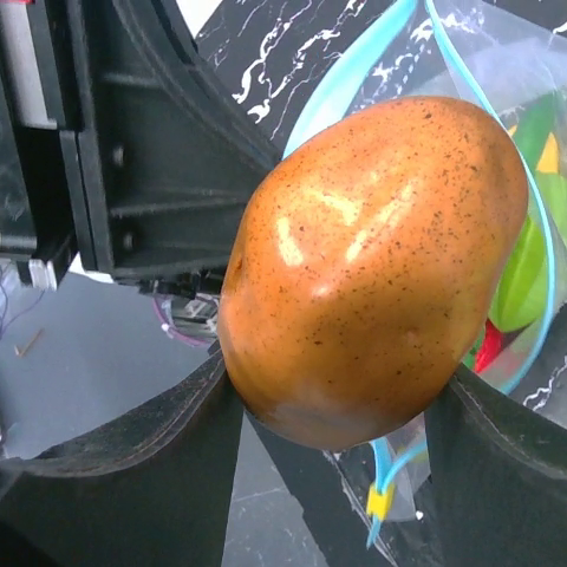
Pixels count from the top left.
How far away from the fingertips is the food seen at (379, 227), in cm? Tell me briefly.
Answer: Measured at the fingertips, my distance to the food seen at (379, 227) is 6.6cm.
